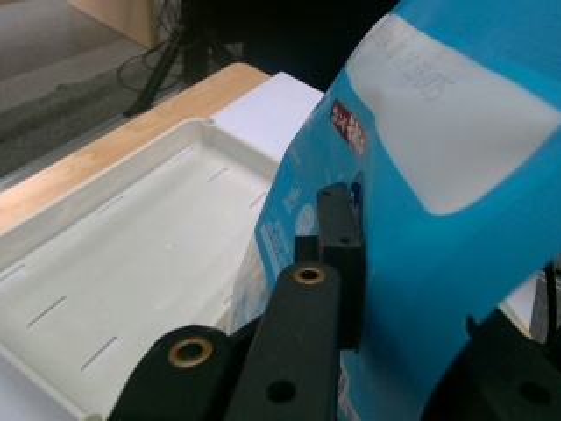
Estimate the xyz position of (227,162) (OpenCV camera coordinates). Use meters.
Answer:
(-0.069, -0.064, 0.509)

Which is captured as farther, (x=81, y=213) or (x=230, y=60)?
(x=230, y=60)

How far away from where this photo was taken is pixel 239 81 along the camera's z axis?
0.667 m

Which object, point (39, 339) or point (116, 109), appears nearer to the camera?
point (39, 339)

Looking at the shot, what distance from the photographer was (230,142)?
49.9cm

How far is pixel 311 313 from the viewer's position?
6.4cm

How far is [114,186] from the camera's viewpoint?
439 millimetres

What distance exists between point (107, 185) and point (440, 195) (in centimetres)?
42.3

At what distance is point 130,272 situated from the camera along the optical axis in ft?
1.272

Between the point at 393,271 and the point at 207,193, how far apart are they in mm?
411

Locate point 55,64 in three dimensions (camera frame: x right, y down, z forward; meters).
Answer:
(-0.975, -0.638, 1.721)

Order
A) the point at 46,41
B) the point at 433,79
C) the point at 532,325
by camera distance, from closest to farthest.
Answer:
the point at 433,79 < the point at 532,325 < the point at 46,41

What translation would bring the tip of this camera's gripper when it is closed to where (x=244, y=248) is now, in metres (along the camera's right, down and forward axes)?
(-0.058, 0.035, 0.315)

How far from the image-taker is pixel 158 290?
38.0 cm

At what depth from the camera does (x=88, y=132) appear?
4.860 feet

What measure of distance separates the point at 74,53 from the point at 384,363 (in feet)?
6.900

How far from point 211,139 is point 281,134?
0.366 ft

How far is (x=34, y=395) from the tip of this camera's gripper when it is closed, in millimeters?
323

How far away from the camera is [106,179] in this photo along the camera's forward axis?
42.4 cm

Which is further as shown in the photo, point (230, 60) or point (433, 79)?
point (230, 60)

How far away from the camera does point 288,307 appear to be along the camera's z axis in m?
0.065

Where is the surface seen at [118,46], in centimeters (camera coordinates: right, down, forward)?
(-77.9, -79.3, 188.9)

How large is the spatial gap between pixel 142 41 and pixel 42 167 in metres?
0.942

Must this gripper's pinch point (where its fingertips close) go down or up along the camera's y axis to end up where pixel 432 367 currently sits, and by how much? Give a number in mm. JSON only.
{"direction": "down", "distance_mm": 20}

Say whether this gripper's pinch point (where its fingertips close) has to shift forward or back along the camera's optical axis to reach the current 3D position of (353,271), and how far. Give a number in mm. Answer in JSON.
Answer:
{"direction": "back", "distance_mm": 31}

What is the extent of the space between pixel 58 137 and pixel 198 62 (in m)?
0.636

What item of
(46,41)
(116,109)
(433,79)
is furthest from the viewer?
(46,41)
